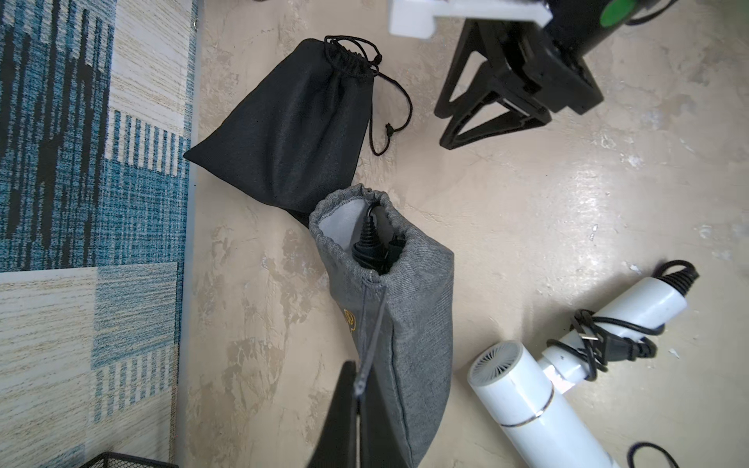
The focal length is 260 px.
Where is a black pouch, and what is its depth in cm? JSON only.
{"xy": [284, 147], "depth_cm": 30.2}
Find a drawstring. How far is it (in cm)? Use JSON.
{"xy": [393, 130], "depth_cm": 34.6}
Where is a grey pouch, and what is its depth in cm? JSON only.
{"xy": [412, 363], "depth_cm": 21.5}
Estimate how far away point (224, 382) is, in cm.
40.5
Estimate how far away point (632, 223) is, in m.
0.275
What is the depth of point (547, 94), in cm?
17.7
